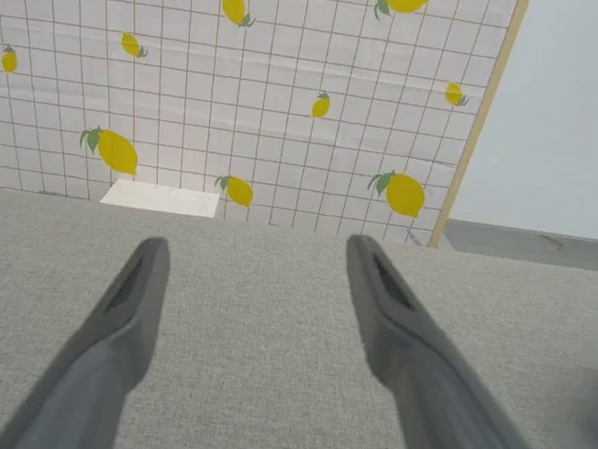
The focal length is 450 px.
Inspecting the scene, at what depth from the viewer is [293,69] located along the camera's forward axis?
0.83 metres

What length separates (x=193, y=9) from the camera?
2.521 feet

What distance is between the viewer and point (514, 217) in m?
1.22

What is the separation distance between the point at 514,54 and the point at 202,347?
39.51 inches

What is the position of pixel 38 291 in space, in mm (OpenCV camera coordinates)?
(-177, 46, 285)

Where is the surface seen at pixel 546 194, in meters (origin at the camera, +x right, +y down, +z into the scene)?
(0.604, -0.076, 1.191)

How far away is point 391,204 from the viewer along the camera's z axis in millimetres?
974

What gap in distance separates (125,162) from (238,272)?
66.4 cm

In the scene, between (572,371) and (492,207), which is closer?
(572,371)

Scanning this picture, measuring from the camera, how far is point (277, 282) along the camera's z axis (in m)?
0.35

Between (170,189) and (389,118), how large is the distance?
18.15 inches

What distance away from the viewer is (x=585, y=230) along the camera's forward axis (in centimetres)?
124.8

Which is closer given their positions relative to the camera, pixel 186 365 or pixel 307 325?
pixel 186 365

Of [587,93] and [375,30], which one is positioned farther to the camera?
[587,93]

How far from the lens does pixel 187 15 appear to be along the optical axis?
77.3 centimetres

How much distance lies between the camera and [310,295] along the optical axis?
338mm

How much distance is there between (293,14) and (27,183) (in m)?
0.66

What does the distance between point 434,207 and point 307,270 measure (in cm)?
67.0

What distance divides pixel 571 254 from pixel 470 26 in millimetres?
761

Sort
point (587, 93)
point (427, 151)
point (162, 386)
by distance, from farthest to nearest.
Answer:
point (587, 93), point (427, 151), point (162, 386)

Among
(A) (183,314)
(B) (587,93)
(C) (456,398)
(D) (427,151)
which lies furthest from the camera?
(B) (587,93)

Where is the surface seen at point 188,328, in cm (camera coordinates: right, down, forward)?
(-7.1, 6.6, 28.2)

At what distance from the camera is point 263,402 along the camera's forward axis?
24.4 centimetres
